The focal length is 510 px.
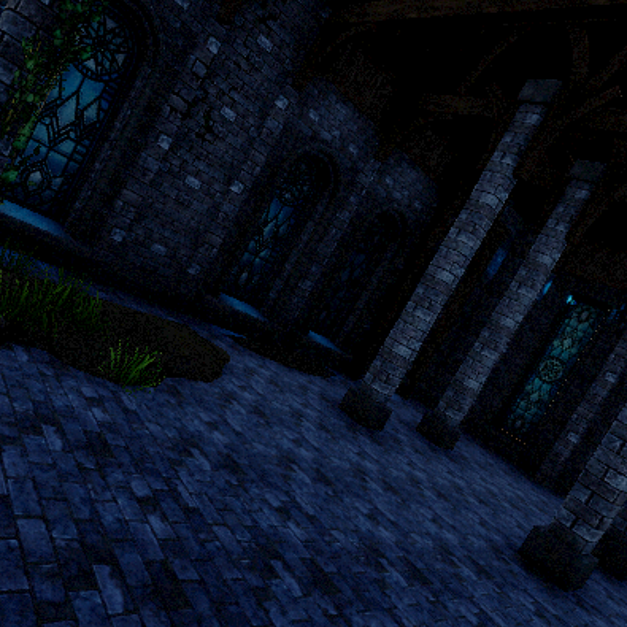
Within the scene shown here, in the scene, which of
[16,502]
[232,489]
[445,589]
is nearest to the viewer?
[16,502]

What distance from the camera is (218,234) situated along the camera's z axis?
10.6 meters

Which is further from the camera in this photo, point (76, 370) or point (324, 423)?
point (324, 423)

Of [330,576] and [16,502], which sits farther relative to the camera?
[330,576]

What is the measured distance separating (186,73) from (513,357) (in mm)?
13039

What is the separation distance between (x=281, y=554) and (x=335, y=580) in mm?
507

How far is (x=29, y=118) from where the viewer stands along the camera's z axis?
15.5ft

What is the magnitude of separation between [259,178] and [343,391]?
211 inches

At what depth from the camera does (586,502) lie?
24.2 ft

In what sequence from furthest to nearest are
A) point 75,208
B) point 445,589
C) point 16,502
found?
1. point 75,208
2. point 445,589
3. point 16,502

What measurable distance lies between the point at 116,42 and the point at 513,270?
1389 cm

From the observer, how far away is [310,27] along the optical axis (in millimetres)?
10163

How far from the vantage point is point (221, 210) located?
10445 millimetres

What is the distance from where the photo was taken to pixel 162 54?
8372mm

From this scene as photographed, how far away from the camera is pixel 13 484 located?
314 cm

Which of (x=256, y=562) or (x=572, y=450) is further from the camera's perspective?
(x=572, y=450)

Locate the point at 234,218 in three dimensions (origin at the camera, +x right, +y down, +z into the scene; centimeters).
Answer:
(-175, -204, 1071)

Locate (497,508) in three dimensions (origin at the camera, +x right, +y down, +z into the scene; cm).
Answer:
(326, 352, 956)

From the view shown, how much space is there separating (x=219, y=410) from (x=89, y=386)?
6.13 ft

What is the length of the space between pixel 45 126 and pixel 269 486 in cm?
716

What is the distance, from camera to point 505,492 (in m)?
11.3

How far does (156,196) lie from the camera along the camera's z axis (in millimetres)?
9538

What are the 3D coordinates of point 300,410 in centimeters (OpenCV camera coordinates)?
(-26, 163, 865)
